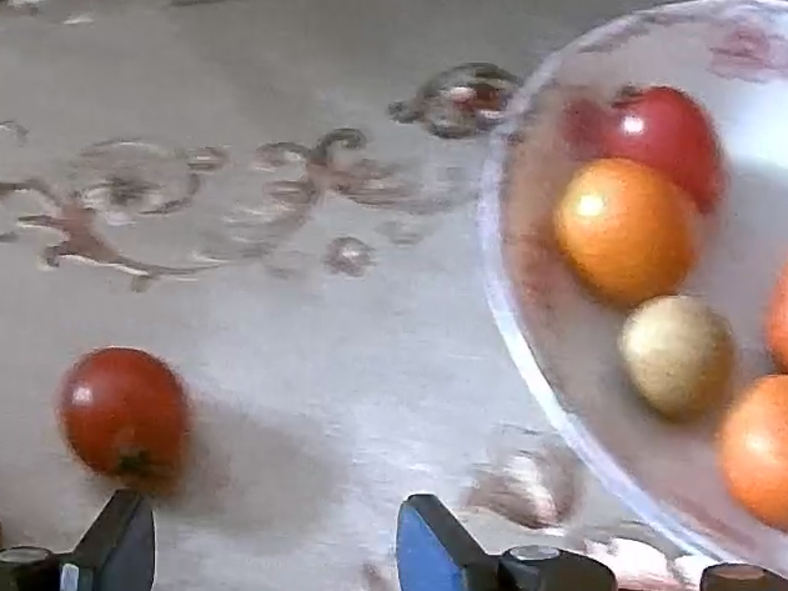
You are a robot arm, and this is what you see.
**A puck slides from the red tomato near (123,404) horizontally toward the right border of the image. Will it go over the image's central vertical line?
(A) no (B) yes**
(B)

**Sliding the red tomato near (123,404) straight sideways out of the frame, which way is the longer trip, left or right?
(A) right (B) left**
(A)

